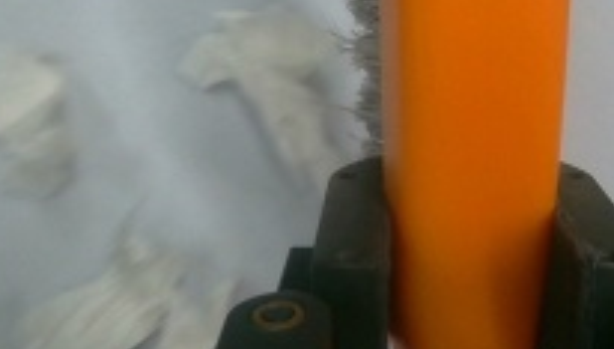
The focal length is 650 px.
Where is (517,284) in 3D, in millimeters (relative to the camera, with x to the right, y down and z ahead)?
(28, 15, 84)

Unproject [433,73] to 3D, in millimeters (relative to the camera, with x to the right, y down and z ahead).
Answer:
(16, -12, 78)

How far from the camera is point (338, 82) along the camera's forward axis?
191 millimetres

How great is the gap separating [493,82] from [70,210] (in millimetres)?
137

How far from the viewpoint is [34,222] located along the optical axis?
18.2 centimetres

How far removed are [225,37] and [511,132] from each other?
0.433 ft

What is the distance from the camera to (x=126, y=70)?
0.648 feet

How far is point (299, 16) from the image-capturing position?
0.628ft

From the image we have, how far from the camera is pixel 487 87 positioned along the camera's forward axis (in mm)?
77

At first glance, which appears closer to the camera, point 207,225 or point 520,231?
point 520,231

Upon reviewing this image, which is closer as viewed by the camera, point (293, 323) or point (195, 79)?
point (293, 323)

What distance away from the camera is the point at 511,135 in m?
0.079

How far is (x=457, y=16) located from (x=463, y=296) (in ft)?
0.120

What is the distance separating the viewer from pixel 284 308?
7.4 cm

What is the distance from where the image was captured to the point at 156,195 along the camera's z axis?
0.185 meters

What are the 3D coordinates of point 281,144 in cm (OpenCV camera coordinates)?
(-0.6, -0.8, 17.9)

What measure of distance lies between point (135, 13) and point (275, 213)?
76 millimetres

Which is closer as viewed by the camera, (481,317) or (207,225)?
(481,317)

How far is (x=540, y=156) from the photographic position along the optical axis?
0.260ft

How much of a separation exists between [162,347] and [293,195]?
52 millimetres

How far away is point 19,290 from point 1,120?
0.046 m
